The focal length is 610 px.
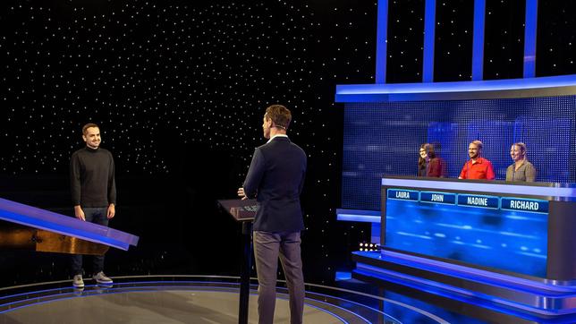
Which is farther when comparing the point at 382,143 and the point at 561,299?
the point at 382,143

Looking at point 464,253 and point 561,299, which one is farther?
point 464,253

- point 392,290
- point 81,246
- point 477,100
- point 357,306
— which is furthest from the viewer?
point 477,100

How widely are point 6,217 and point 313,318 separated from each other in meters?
3.04

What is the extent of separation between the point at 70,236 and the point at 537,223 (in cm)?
440

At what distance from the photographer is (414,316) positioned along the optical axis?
474 centimetres

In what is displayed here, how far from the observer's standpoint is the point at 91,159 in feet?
17.9

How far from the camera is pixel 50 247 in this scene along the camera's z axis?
2.30m

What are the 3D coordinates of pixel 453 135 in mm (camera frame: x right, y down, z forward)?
(2314, -370, 8555)

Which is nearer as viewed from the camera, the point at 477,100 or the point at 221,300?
the point at 221,300

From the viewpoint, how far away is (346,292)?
5656 millimetres

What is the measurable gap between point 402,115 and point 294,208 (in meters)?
5.57

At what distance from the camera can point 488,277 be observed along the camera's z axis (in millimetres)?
5812

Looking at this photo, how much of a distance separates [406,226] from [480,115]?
2386 mm

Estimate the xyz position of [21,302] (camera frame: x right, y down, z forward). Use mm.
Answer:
(-2082, 1098, 4758)

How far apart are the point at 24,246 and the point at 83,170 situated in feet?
10.7

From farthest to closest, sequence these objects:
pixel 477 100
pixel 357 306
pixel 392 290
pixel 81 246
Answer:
pixel 477 100
pixel 392 290
pixel 357 306
pixel 81 246

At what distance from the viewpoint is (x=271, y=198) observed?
355 cm

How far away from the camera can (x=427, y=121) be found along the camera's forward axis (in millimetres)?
8672

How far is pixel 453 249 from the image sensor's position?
624cm

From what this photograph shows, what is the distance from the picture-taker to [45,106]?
25.9ft

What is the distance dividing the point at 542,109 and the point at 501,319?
3769 mm

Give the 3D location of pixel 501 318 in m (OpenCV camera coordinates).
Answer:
(1.73, 1.27, 4.95)
